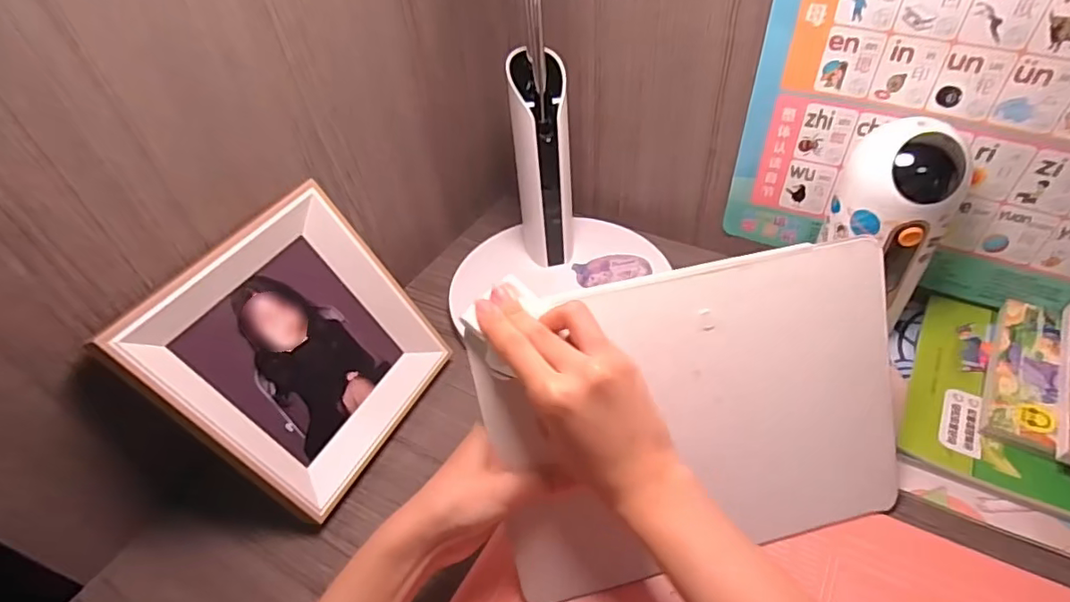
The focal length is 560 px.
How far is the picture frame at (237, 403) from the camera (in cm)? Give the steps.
Endpoints: (125, 312), (330, 517)
Actual size ≈ 21.0 cm
Apparent size = sqrt((330 - 125)^2 + (517 - 312)^2) = 290 px
Depth = focal length * actual size / apparent size = 560 * 21.0 / 290 = 40.6 cm
